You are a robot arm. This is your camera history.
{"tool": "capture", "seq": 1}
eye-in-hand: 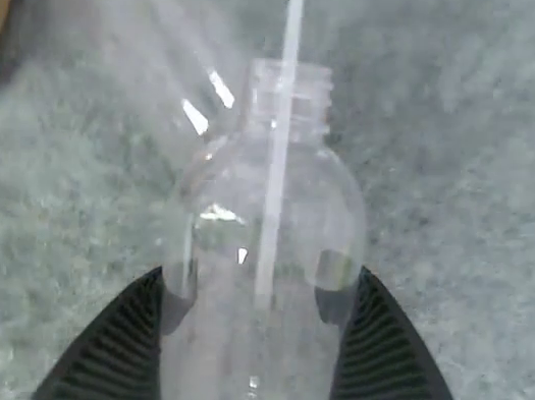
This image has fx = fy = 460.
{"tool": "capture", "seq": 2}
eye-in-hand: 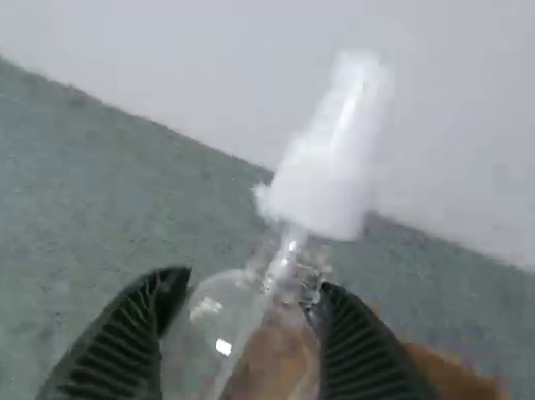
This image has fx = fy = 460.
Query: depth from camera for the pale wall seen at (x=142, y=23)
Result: 50.3 cm
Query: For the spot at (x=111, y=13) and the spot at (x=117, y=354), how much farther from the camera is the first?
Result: 42.0 cm
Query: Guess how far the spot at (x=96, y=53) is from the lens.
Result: 55.8 cm
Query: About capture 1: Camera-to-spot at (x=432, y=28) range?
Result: 17.4 cm
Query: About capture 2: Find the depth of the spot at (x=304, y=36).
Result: 43.8 cm
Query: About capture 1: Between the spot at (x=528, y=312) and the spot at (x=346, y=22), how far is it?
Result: 14.3 cm
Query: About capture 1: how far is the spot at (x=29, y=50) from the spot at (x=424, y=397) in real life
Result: 15.9 cm
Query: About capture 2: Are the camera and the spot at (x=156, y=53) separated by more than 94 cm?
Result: no
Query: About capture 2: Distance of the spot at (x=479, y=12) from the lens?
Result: 36.6 cm
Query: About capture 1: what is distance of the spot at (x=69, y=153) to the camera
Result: 16.5 cm
